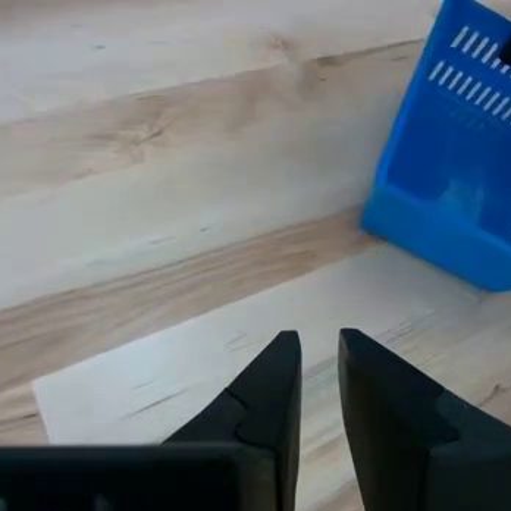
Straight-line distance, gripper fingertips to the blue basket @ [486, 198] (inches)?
about 9 inches
